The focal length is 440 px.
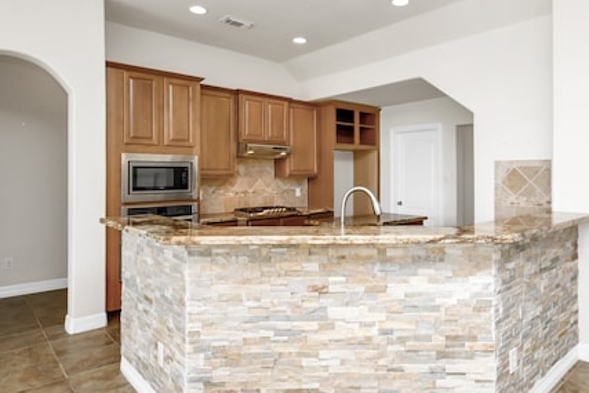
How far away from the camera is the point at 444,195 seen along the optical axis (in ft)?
19.0

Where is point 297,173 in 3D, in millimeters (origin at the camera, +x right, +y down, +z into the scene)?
(56, -318, 5791)

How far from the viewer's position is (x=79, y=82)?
12.5 feet

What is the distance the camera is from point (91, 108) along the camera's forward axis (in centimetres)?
387

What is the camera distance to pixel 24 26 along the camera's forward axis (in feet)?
11.6

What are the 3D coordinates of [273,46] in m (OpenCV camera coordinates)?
(-0.23, -1.79, 5.13)

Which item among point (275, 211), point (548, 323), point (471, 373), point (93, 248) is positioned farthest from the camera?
point (275, 211)

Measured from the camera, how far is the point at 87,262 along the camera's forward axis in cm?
392

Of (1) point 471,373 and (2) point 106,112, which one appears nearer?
(1) point 471,373

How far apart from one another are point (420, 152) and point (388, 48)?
6.14ft

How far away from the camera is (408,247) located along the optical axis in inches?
81.0

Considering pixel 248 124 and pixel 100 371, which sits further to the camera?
pixel 248 124

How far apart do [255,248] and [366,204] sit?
182 inches

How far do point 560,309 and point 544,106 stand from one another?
6.03 ft

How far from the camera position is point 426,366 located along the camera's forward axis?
211 centimetres

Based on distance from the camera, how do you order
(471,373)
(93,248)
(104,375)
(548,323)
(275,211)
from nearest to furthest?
(471,373)
(548,323)
(104,375)
(93,248)
(275,211)

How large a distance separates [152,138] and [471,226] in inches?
126

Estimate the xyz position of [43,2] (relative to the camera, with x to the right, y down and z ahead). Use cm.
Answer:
(-196, -155, 361)

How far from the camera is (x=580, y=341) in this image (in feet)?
9.56

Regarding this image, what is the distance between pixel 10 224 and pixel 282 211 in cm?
289

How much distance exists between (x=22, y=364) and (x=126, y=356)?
0.84m

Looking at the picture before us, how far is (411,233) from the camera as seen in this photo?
193cm
